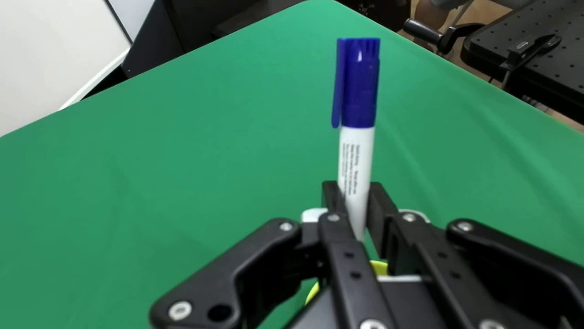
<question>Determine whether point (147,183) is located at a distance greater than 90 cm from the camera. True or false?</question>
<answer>false</answer>
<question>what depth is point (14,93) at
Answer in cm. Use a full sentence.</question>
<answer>Seen from the camera, point (14,93) lies at a depth of 91.9 cm.</answer>
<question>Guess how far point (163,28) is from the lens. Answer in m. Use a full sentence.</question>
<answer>From the viewpoint of this photo, point (163,28) is 1.102 m away.</answer>
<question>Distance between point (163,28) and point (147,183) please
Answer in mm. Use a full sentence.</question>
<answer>The distance of point (163,28) from point (147,183) is about 850 mm.</answer>
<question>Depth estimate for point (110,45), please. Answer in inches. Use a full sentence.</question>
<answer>Looking through the camera, point (110,45) is about 41.3 in away.</answer>
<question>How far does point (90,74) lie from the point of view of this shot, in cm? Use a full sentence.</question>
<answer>Looking through the camera, point (90,74) is about 102.7 cm away.</answer>
